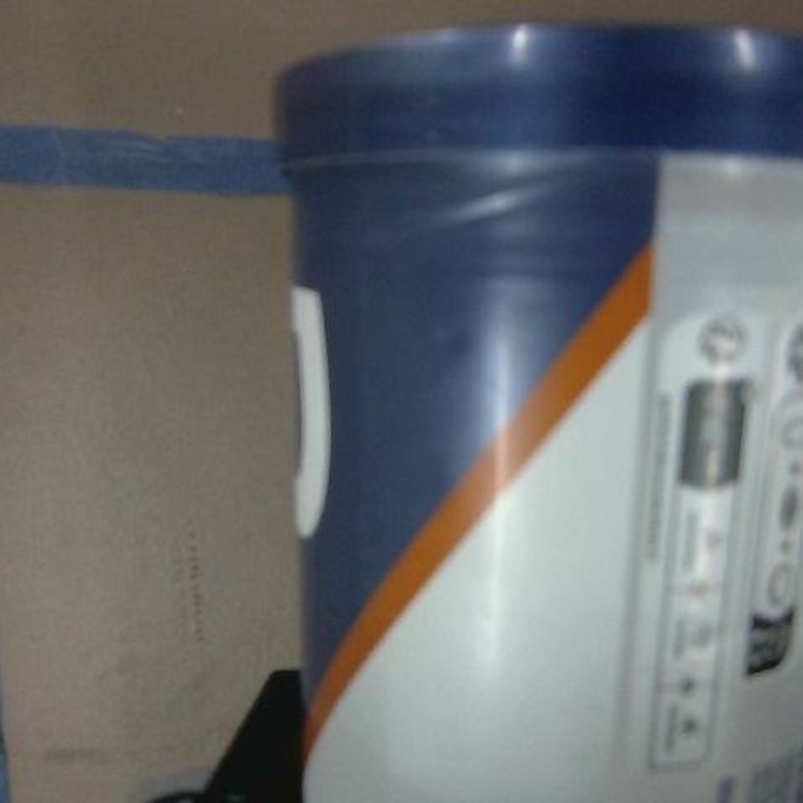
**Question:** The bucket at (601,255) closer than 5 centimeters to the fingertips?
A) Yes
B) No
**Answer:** B) No

